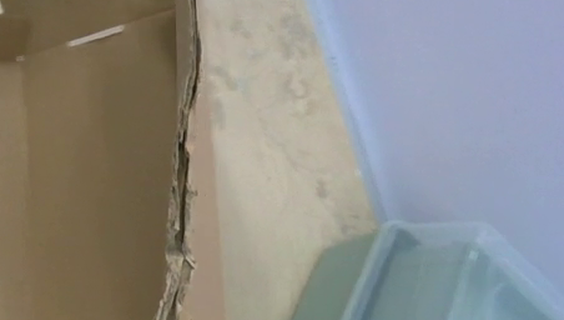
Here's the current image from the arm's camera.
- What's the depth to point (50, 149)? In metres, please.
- about 0.433 m
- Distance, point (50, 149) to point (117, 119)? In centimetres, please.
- about 8.6 cm
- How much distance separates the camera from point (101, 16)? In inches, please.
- about 15.6 in
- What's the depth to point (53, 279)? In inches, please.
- about 16.6 in
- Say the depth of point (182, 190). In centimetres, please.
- about 14.1 cm
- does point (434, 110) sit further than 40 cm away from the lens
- yep
